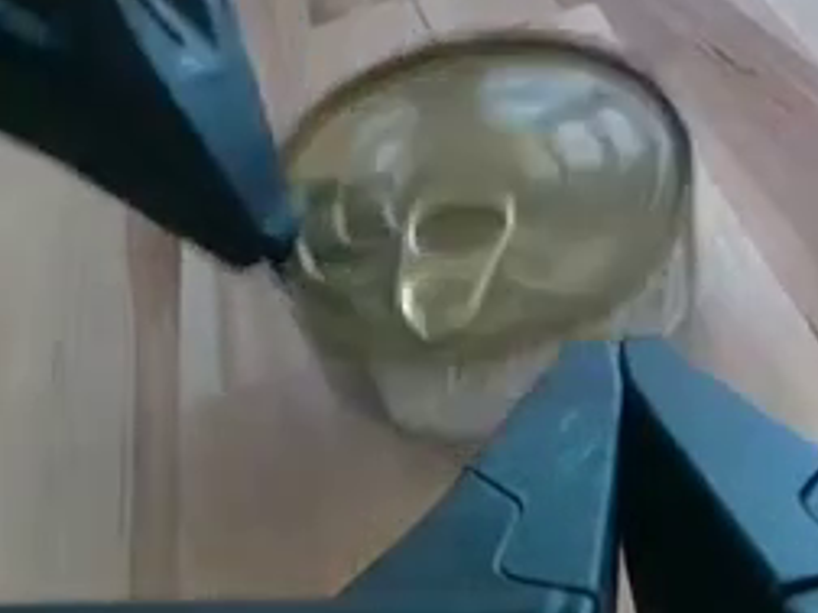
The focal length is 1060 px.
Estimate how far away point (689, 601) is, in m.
0.077
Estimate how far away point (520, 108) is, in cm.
20.9
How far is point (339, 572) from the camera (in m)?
0.192
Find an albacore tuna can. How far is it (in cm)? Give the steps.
Pixel: (488, 167)
Edges: (304, 321), (675, 114)
Size in pixels = √((675 - 304)² + (321 - 114)²) = 425 px
Physical size ≈ 7.9 cm
Distance from the camera = focal length · physical size / size in pixels = 1060 · 7.9 / 425 = 19.7 cm
